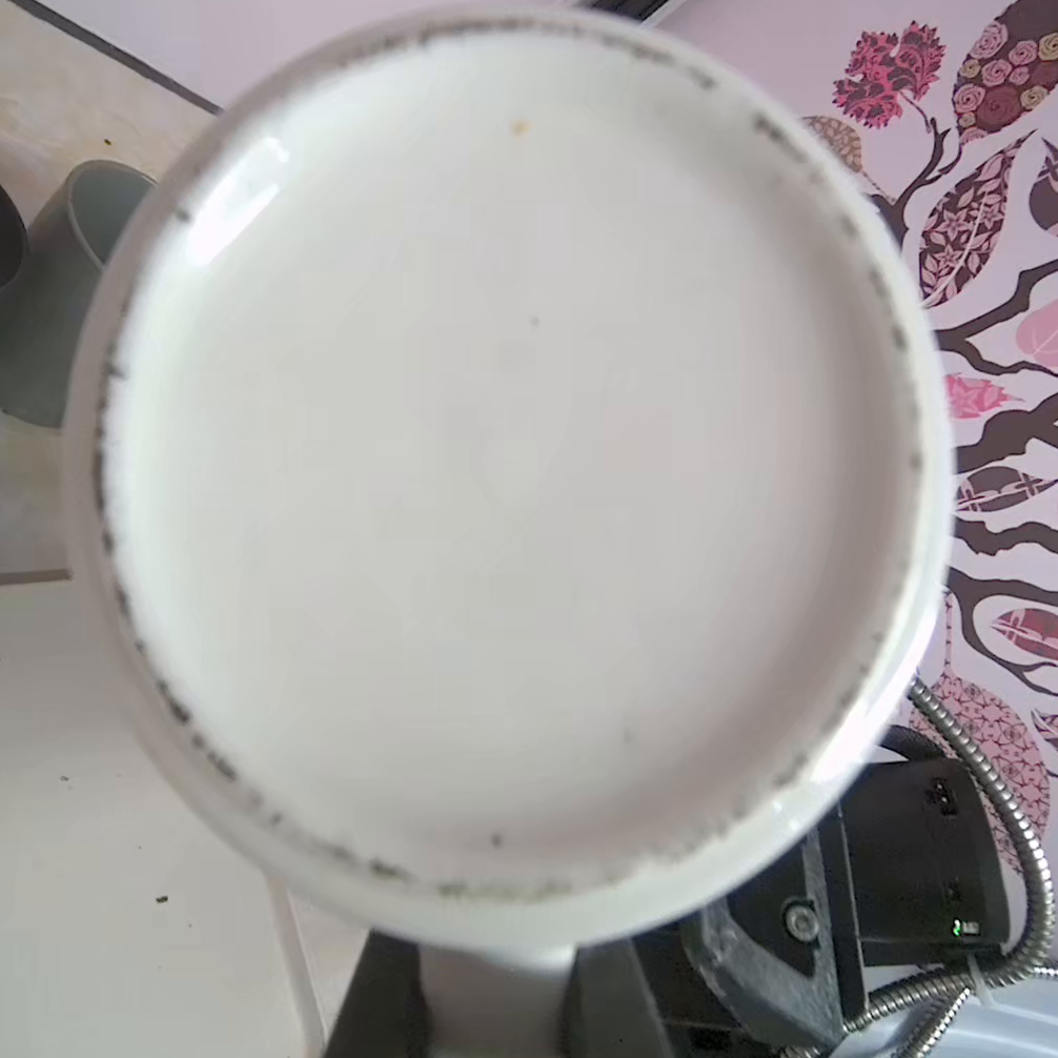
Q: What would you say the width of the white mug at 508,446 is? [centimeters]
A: Roughly 7 centimeters
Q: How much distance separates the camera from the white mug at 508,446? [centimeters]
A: Roughly 6 centimeters
